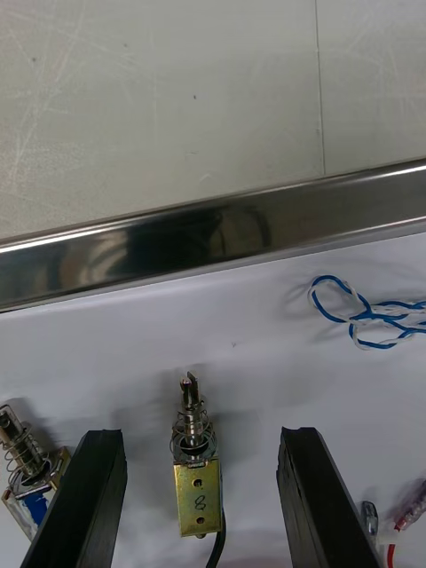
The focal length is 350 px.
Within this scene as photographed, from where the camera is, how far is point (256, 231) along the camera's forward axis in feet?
0.22

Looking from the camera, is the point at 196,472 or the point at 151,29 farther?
the point at 196,472

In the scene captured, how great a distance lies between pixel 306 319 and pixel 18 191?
8.8 cm

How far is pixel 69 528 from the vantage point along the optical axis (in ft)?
0.23

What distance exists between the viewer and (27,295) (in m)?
0.06

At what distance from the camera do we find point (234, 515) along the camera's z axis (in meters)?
0.13

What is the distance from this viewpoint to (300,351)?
0.11 meters

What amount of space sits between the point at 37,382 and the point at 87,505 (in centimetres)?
3.9

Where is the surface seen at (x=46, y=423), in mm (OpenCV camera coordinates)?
(-48, 45, 105)

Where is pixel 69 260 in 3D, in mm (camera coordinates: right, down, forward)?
(-24, -3, 63)

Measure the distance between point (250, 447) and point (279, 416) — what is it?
1.5 centimetres

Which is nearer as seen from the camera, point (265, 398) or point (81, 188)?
point (81, 188)

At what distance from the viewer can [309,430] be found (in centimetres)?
9.8

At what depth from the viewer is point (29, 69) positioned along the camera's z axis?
80mm

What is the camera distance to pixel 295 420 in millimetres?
118

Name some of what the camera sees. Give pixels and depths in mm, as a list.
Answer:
- metal tray [223,235]: 65 mm

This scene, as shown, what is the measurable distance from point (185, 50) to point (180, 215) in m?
0.05

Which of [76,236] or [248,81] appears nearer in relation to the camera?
[76,236]
